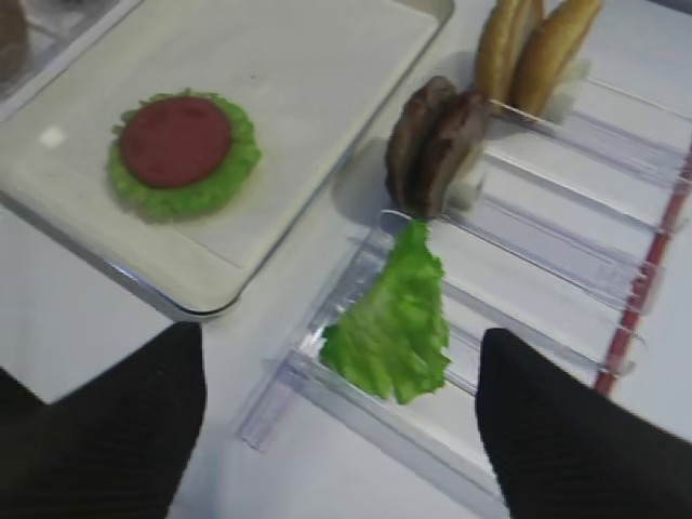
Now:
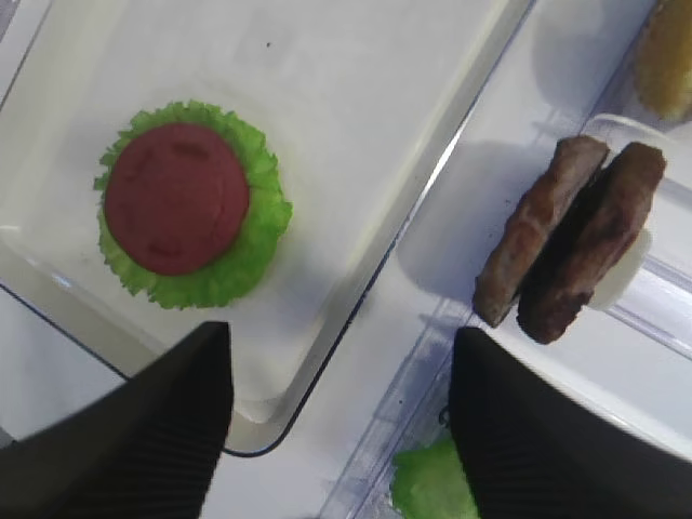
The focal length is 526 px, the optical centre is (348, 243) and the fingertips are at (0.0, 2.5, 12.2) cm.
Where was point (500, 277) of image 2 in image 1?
[401, 127]
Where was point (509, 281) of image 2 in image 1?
[406, 129]
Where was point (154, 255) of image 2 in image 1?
[151, 172]
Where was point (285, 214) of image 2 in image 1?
[256, 156]
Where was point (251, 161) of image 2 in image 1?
[236, 125]
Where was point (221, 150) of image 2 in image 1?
[216, 113]
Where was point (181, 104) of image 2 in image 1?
[191, 89]
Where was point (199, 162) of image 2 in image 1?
[198, 119]
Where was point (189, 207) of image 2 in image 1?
[186, 144]
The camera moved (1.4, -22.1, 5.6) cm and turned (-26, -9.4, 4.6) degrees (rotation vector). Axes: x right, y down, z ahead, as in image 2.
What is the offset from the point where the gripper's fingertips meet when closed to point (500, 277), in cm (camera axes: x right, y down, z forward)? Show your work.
Match in image 1: (401, 127)
Lens distortion: small
With the camera's turn undone = (401, 127) rotated by (26, 9.4, -4.6) degrees = (493, -195)
Shift in y = -195 - 277 = -472 px
Pixels from centre = -195 - 243 = -438 px
Depth = (focal length * move down - pixels from centre * move ahead) / shift = (526 * (-22.1) - (-438) * 5.6) / (-472) = (-11624.6 - (-2452.8)) / (-472) = -9171.8 / (-472) = 19.4 cm
Right of the camera = (x - centre x) * depth / focal length = (500 - 348) * 19.4 / 526 = 5.6 cm
Down from the camera = (y - centre y) * depth / focal length = (277 - 243) * 19.4 / 526 = 1.3 cm
Offset = (right, down, depth) - fingertips = (5.6, 1.3, 19.4) - (0.0, 2.5, 12.2) = (5.6, -1.2, 7.2) cm
Between the fingers? no
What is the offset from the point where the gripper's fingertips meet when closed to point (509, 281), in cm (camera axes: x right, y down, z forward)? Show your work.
Match in image 1: (406, 129)
Lens distortion: small
With the camera's turn undone = (406, 129) rotated by (26, 9.4, -4.6) degrees = (500, -193)
Shift in y = -193 - 281 = -474 px
Pixels from centre = -193 - 243 = -436 px
Depth = (focal length * move down - pixels from centre * move ahead) / shift = (526 * (-22.1) - (-436) * 5.6) / (-474) = (-11624.6 - (-2441.6)) / (-474) = -9183 / (-474) = 19.4 cm
Right of the camera = (x - centre x) * depth / focal length = (509 - 348) * 19.4 / 526 = 5.9 cm
Down from the camera = (y - centre y) * depth / focal length = (281 - 243) * 19.4 / 526 = 1.4 cm
Offset = (right, down, depth) - fingertips = (5.9, 1.4, 19.4) - (0.0, 2.5, 12.2) = (5.9, -1.1, 7.2) cm
Between the fingers? no
